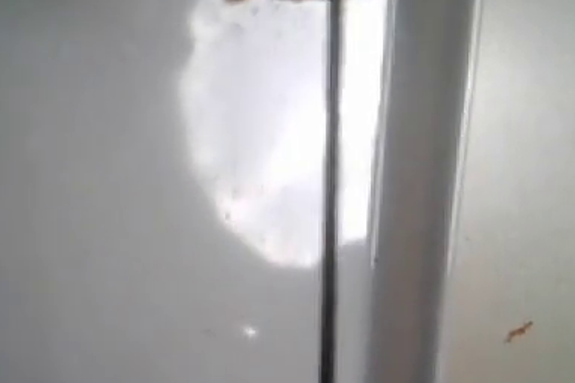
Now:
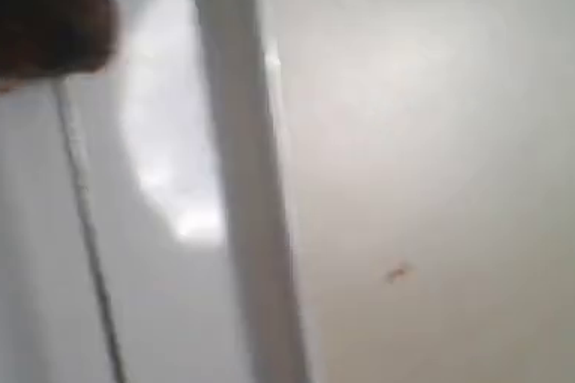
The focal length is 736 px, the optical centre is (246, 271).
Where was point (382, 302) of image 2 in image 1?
[493, 365]
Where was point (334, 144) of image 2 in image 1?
[496, 172]
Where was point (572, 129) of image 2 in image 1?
out of view
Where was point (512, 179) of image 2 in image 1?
out of view
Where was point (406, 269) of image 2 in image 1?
[523, 332]
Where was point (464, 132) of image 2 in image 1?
out of view
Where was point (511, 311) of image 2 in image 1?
out of view
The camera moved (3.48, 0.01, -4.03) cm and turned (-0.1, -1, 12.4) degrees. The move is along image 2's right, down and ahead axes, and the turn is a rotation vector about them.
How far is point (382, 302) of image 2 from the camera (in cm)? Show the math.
Match in image 1: (493, 365)
Lens distortion: small
Corrected for the turn = (493, 365) rotated by (0.1, 1, -12.4) degrees = (522, 307)
Shift in x = 522 - 382 = 140 px
Pixels from centre = 522 - 246 = 276 px
Depth = (focal length × move right - pixels from centre × move ahead) / shift = (736 × 3.48 - 276 × (-4.03)) / 140 = (2561.28 - (-1112.28)) / 140 = 3673.56 / 140 = 26.2 cm
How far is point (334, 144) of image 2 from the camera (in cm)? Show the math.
Match in image 1: (496, 172)
Lens distortion: small
Corrected for the turn = (496, 172) rotated by (0.1, 1, -12.4) degrees = (483, 117)
Shift in x = 483 - 334 = 149 px
Pixels from centre = 483 - 246 = 237 px
Depth = (focal length × move right - pixels from centre × move ahead) / shift = (736 × 3.48 - 237 × (-4.03)) / 149 = (2561.28 - (-955.11)) / 149 = 3516.39 / 149 = 23.6 cm
